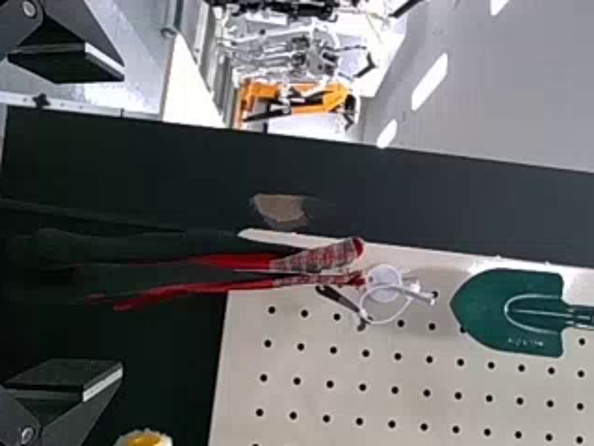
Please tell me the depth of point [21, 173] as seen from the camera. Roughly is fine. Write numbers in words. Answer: Forty centimetres
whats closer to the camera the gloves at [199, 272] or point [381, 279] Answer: The gloves at [199, 272]
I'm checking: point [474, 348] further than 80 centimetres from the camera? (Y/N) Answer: N
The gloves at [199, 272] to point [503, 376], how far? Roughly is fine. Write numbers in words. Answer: Thirty centimetres
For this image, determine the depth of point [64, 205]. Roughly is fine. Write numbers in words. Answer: Forty centimetres
